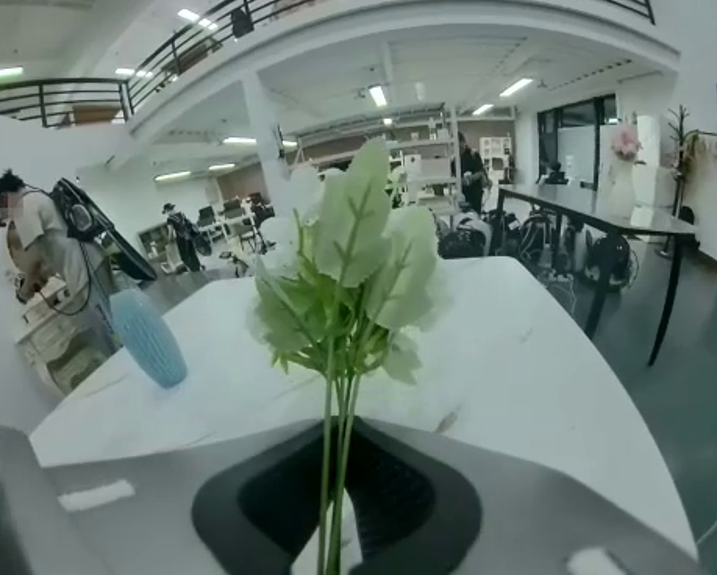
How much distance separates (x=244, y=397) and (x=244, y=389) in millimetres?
11

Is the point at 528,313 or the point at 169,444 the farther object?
the point at 528,313

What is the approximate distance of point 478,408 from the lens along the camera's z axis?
164 mm

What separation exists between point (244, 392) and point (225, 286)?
0.387 m

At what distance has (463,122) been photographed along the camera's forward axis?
16.924 ft

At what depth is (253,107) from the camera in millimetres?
2203

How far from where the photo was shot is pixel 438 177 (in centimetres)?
238.7

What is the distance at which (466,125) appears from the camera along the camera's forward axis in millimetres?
5174

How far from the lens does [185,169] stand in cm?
501.5

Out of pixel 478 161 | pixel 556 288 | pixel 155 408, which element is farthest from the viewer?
pixel 478 161

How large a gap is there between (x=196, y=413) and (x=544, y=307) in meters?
0.420

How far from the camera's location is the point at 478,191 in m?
2.793

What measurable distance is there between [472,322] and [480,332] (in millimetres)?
18

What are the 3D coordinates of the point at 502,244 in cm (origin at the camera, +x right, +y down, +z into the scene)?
(132.9, -40.8, 200.3)

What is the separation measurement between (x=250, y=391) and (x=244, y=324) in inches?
6.04

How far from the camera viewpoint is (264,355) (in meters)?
0.266

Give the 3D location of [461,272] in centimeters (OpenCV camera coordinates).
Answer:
(17.4, -2.6, 38.4)

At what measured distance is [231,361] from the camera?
26.1cm

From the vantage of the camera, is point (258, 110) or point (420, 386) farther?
point (258, 110)

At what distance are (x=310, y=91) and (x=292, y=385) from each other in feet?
14.434

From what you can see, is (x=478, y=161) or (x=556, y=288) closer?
(x=556, y=288)

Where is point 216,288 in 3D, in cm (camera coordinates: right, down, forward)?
(-34.6, -0.1, 52.2)

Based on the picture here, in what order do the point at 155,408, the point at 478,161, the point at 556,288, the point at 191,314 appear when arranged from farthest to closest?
the point at 478,161
the point at 556,288
the point at 191,314
the point at 155,408
